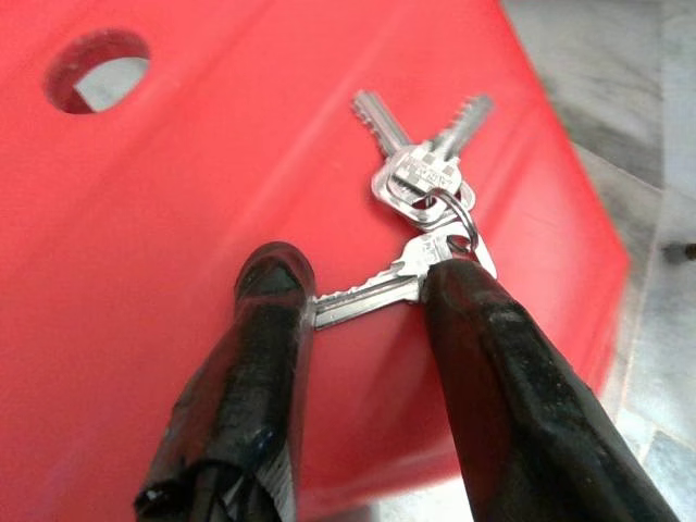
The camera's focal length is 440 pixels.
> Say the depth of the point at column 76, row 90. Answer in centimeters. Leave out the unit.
13.6
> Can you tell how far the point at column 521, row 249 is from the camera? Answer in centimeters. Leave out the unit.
11.3
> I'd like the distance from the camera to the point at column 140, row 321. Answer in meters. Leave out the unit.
0.102
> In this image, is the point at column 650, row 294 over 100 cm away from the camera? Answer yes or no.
no
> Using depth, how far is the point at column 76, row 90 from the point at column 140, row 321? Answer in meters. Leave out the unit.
0.082
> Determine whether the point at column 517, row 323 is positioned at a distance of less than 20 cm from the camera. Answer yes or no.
yes
